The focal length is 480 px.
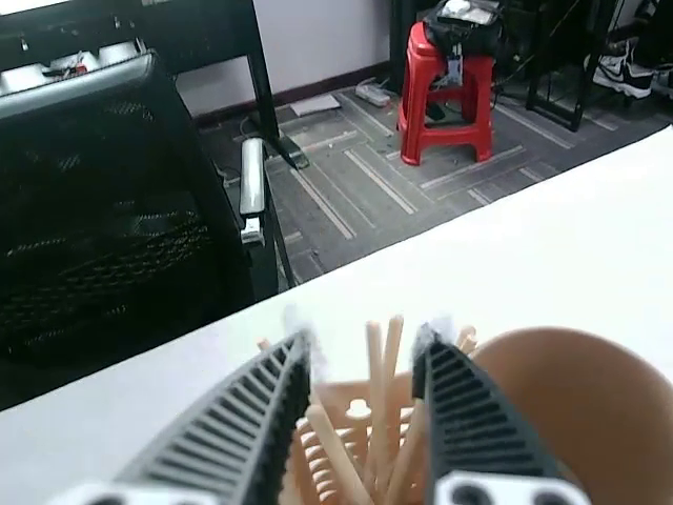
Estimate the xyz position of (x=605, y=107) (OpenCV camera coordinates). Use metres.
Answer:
(1.080, -0.539, 1.856)

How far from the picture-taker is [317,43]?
197.4 cm

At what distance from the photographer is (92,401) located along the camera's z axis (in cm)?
33.8

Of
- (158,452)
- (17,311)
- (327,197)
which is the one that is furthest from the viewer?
(327,197)

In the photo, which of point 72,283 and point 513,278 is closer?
point 513,278

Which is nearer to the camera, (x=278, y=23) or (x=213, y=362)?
(x=213, y=362)

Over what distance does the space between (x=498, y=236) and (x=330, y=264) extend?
1.02m

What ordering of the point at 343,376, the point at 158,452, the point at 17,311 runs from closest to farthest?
the point at 158,452, the point at 343,376, the point at 17,311

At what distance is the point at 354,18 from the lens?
1970mm

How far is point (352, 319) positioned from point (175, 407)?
142mm

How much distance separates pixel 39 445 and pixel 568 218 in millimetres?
448

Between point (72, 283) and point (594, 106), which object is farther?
point (594, 106)

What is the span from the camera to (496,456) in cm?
8.3

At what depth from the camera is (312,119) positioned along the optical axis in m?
1.89

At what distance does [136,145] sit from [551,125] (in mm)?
1717

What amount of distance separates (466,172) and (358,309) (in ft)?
4.57

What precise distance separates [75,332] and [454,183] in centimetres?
130.1

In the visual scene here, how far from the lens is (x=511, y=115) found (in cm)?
184.9

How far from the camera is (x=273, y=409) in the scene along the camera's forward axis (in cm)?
9.7

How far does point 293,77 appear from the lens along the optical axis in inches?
79.94

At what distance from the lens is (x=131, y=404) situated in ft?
1.09

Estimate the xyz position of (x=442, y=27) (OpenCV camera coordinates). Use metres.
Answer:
(0.336, -0.633, 1.386)

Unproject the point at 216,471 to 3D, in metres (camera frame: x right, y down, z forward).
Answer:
(-0.019, 0.038, 0.082)
